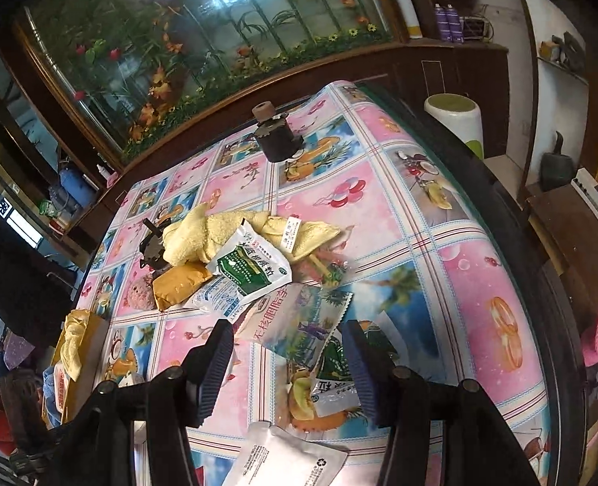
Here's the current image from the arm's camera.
Depth-wise, of the spot at 178,148 and the white sachet at 286,466, the nearer is the white sachet at 286,466.
The estimated depth of the spot at 241,122 from the camera is 115 cm.
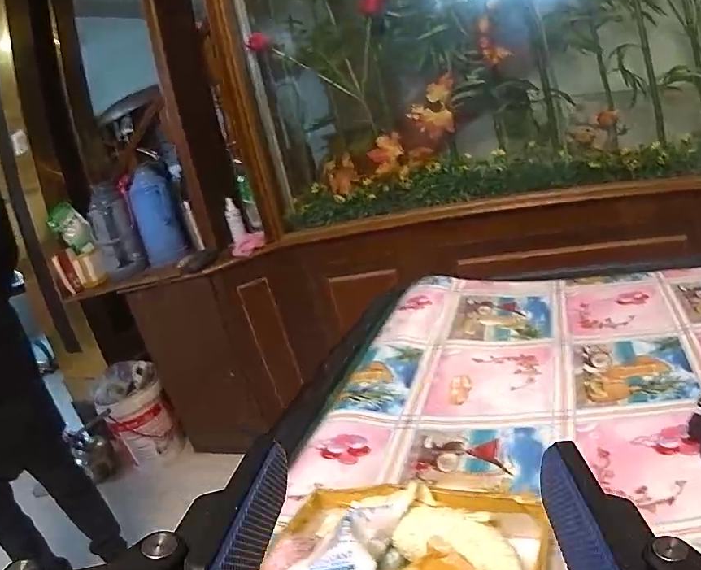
Depth-wise, of the spot at 317,415 and the wooden flower cabinet at 500,41, the nearer is the spot at 317,415.
The estimated depth of the spot at 254,406 from the camera is 167 cm.
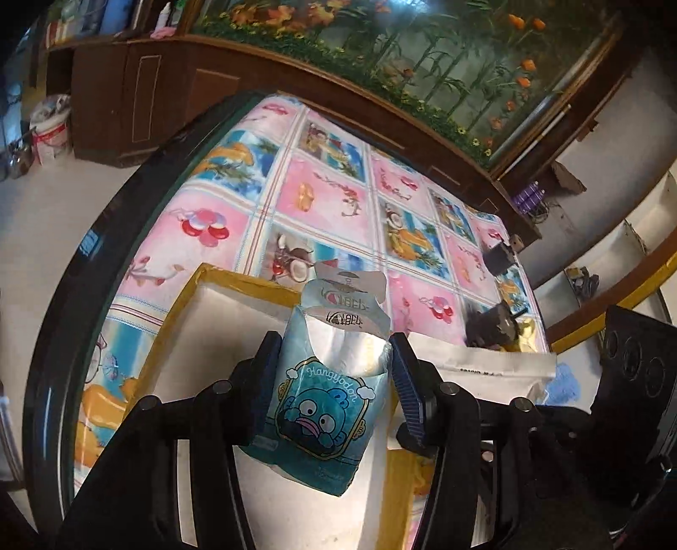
Depth-wise, of the fruit-pattern cloth at 322,199 and the teal cartoon pouch at 326,406, the nearer is the teal cartoon pouch.
The estimated depth of the spot at 493,150 from the camera is 116 cm.
